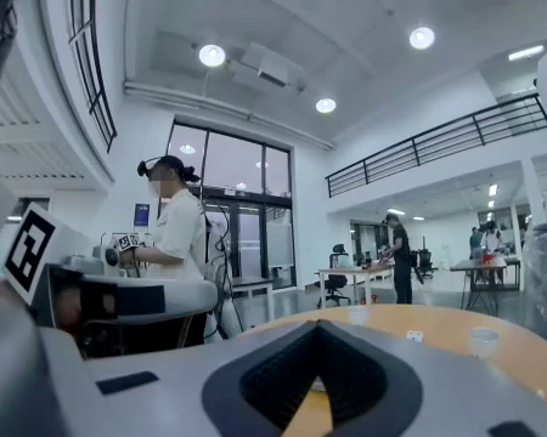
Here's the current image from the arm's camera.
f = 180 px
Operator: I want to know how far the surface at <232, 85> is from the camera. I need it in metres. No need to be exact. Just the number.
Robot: 4.38
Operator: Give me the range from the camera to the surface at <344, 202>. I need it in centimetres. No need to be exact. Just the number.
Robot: 505
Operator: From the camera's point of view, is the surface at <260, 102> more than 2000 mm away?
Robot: yes
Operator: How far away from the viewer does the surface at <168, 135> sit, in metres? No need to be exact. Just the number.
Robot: 4.07
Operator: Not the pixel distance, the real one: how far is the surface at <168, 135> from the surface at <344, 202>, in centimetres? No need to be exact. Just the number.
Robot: 490
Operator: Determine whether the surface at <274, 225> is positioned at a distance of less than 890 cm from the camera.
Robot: yes
